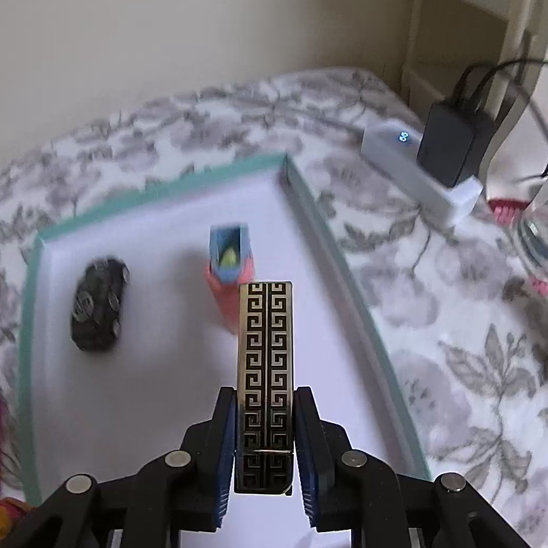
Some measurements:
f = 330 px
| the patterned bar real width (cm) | 2.0 |
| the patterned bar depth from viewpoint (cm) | 12.1 |
